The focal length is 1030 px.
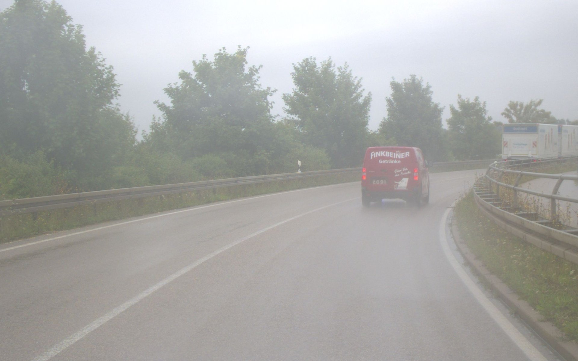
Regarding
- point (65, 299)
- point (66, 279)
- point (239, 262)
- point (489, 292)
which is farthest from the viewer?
point (239, 262)

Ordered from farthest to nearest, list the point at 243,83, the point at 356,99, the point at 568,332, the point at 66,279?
the point at 356,99 > the point at 243,83 > the point at 66,279 > the point at 568,332

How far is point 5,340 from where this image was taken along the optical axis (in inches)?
341

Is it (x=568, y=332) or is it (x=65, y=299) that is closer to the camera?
(x=568, y=332)

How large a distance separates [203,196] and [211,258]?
780 inches

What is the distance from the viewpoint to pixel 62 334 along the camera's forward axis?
8.99 metres

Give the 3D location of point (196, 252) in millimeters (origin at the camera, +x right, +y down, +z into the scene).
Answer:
(-1485, 1225, 16840)

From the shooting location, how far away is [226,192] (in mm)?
36537

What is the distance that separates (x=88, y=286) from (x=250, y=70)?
129 feet

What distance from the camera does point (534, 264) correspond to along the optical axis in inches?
523

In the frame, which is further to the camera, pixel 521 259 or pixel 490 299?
pixel 521 259

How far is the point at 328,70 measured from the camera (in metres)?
67.2

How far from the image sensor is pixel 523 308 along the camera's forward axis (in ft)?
34.2

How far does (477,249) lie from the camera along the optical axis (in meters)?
16.8

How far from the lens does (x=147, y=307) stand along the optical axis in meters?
10.6

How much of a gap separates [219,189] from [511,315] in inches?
1090

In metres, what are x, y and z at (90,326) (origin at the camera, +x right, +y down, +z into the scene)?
(-1.79, 1.35, 9.40)

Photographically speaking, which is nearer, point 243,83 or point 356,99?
point 243,83

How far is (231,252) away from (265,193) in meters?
24.4

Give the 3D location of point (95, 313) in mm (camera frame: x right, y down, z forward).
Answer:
(-1905, 1358, 10276)

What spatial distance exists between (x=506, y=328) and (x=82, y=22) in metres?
25.5

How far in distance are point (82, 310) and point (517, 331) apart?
4.23 m

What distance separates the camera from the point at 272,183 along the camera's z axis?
45.0m
